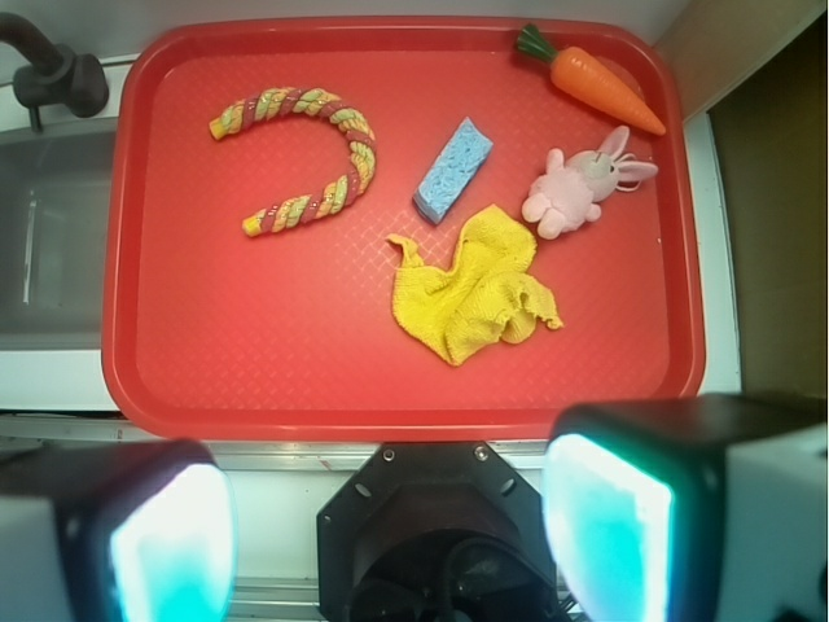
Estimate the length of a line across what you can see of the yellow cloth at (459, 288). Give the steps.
Actual size ≈ 9.2 cm
Endpoints: (393, 310), (528, 266)
Apparent size = √((528 - 393)² + (310 - 266)²) = 142 px
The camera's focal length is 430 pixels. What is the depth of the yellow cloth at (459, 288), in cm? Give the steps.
Depth = focal length × actual size / apparent size = 430 × 9.2 / 142 = 27.9 cm
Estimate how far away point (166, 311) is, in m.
0.29
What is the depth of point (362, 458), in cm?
28.7
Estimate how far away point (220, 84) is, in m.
0.31
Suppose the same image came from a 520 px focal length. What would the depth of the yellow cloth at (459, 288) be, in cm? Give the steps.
Depth = focal length × actual size / apparent size = 520 × 9.2 / 142 = 33.7 cm
